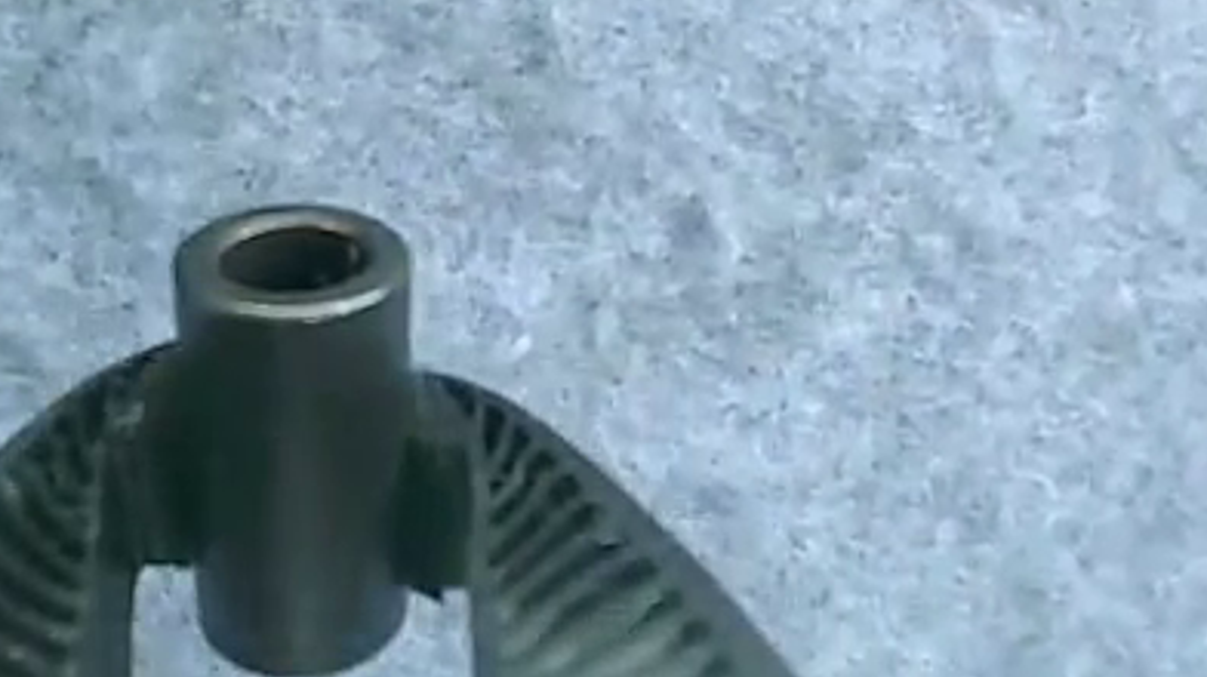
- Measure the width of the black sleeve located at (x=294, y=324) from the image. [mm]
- around 20 mm
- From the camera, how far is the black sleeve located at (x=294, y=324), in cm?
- around 10.2 cm
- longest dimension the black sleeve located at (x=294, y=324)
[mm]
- around 39 mm
